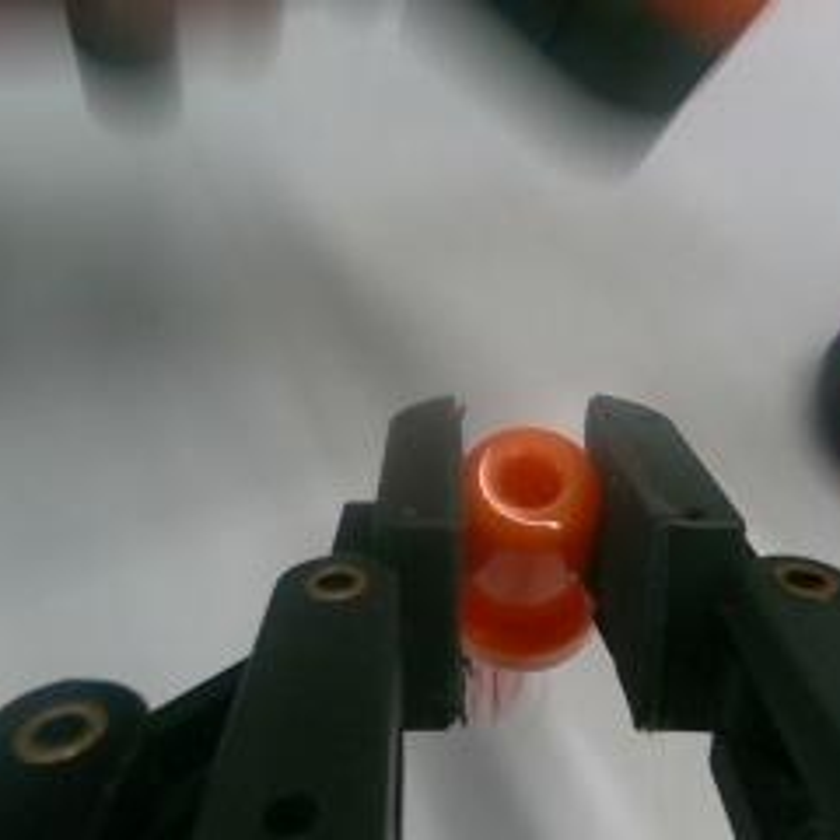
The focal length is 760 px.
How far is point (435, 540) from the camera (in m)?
0.072
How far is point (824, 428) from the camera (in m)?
0.178
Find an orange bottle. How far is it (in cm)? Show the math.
Pixel: (533, 488)
Edge pixels: (528, 670), (535, 429)
Span in pixels = sqrt((535 - 528)^2 + (670 - 429)^2) = 241 px
Real span ≈ 3.0 cm
Distance from the camera = focal length * real span / span in pixels = 760 * 3.0 / 241 = 9.5 cm
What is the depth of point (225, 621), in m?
0.152
